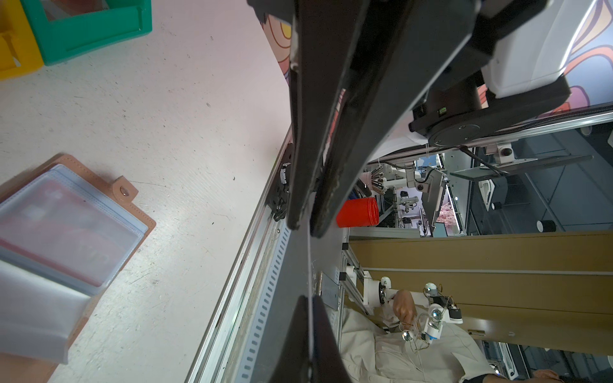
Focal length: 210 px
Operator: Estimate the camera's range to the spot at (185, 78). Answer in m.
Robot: 0.33 m
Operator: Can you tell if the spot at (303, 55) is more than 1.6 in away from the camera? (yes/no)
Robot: yes
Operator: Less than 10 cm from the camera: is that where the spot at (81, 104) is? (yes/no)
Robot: no
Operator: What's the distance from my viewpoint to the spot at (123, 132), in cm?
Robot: 25 cm
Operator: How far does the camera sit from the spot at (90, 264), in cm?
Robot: 20 cm
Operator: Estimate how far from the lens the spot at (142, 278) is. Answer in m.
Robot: 0.25 m
